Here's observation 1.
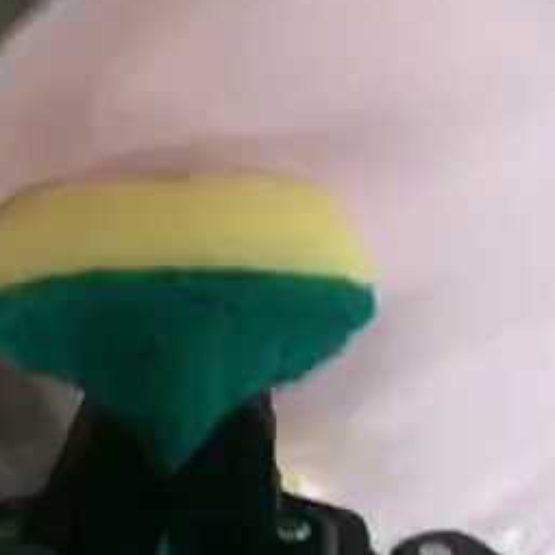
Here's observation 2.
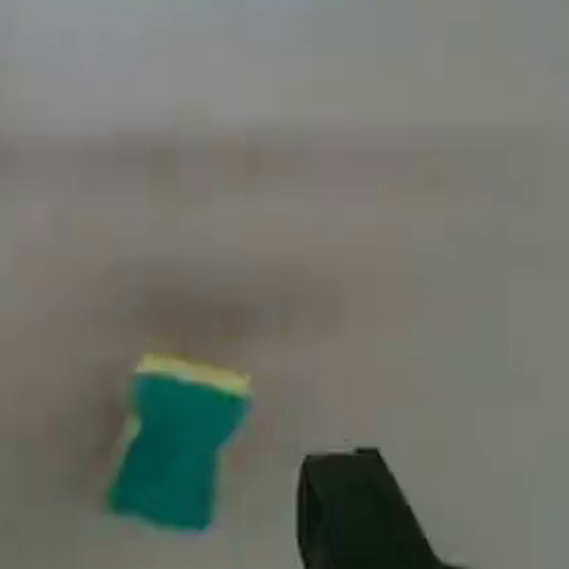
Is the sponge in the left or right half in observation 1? left
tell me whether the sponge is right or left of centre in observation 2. left
